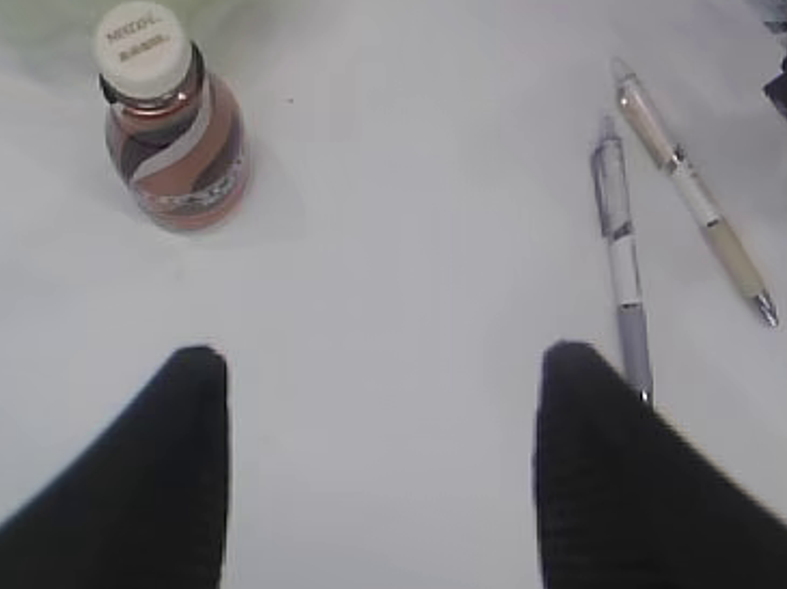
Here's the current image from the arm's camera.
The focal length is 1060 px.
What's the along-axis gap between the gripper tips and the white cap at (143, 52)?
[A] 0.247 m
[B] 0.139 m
A
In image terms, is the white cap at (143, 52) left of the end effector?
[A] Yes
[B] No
A
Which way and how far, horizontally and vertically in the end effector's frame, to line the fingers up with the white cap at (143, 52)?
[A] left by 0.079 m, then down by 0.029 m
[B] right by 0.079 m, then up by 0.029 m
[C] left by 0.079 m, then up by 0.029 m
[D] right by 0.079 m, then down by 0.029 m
A
